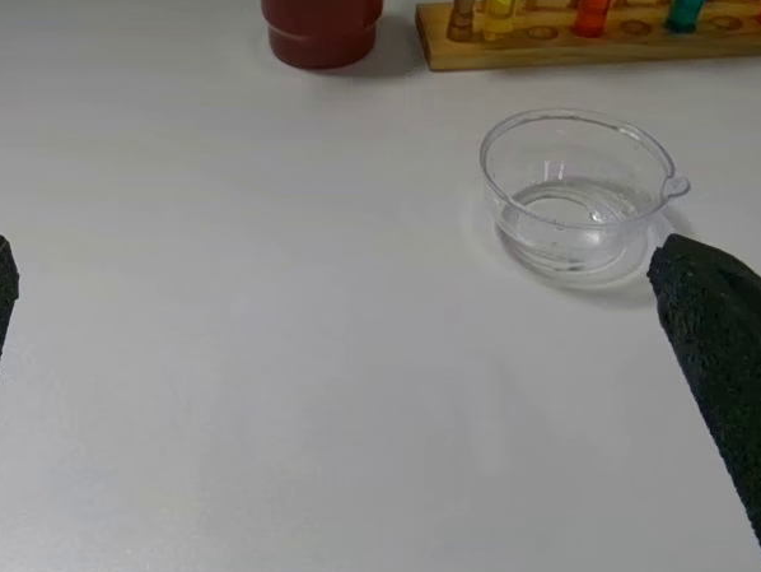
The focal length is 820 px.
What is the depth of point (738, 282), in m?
0.11
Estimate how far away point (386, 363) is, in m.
0.36
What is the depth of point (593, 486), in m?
0.31
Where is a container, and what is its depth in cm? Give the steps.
Position in the image: (575, 191)
Endpoints: (479, 169), (676, 229)
Size in the image = √((676 - 479)² + (229 - 169)²) = 206 px
True size ≈ 10.0 cm
Distance from the camera = focal length · true size / size in the image = 820 · 10.0 / 206 = 39.8 cm
